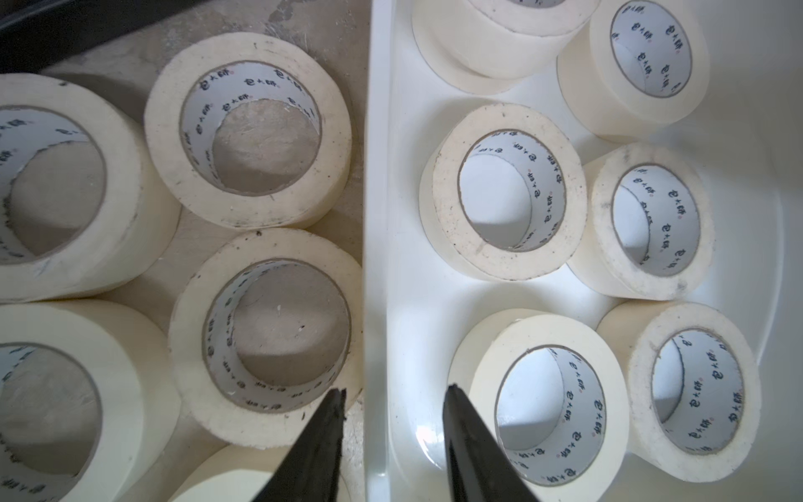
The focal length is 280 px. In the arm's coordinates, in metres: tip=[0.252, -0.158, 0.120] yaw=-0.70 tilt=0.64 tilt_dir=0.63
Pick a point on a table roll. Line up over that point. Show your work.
Table roll: at (265, 335)
Where the gripper would land: (391, 388)
Offset right in the picture: about -0.073 m
Offset up in the picture: about 0.008 m
Picture right, in the arm's axes = (cos(yaw), sin(yaw)) = (cos(-0.70), sin(-0.70)) = (0.765, -0.644)
Picture up, in the arm's axes = (-sin(yaw), cos(yaw)) = (0.644, 0.765)
Move = offset right * picture right + offset up * picture up = -0.073 * (0.765, -0.644) + 0.008 * (0.644, 0.765) = (-0.051, 0.053) m
Goal = tip + move = (0.252, -0.158) + (-0.051, 0.053) = (0.201, -0.105) m
Length of the move = sqrt((-0.051)^2 + 0.053^2) = 0.074 m
Already lined up (within 0.02 m)? 0.074 >= 0.02, so no
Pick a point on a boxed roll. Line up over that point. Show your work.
Boxed roll: at (549, 413)
Where the gripper would land: (391, 388)
Offset right in the picture: about 0.137 m
Offset up in the picture: about -0.051 m
Picture right, in the arm's axes = (cos(yaw), sin(yaw)) = (cos(-0.70), sin(-0.70)) = (0.765, -0.644)
Picture up, in the arm's axes = (-sin(yaw), cos(yaw)) = (0.644, 0.765)
Move = offset right * picture right + offset up * picture up = 0.137 * (0.765, -0.644) + (-0.051) * (0.644, 0.765) = (0.072, -0.127) m
Goal = tip + move = (0.252, -0.158) + (0.072, -0.127) = (0.324, -0.285) m
Length of the move = sqrt(0.072^2 + (-0.127)^2) = 0.146 m
Already lined up (within 0.02 m)? 0.146 >= 0.02, so no
